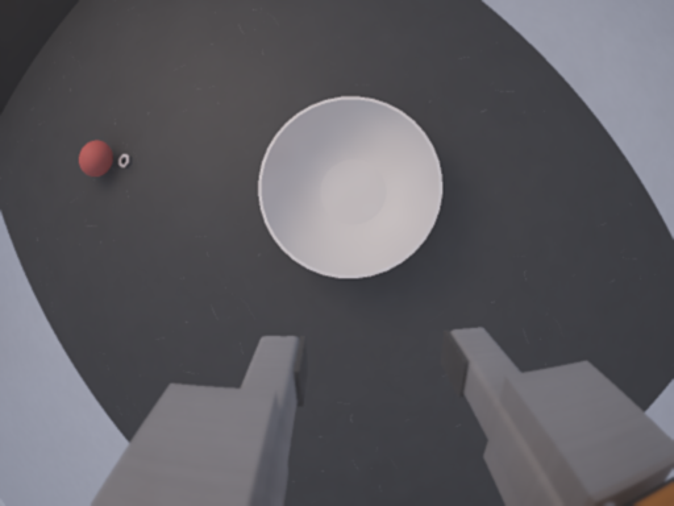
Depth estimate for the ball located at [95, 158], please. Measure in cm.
41.4cm.
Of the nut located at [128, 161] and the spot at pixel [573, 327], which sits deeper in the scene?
The nut located at [128, 161].
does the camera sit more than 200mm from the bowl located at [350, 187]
Yes.
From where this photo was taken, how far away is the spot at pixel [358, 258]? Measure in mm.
386mm.
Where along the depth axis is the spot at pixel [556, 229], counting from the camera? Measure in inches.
15.0in.
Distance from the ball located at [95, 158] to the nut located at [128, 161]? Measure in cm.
5.3cm.
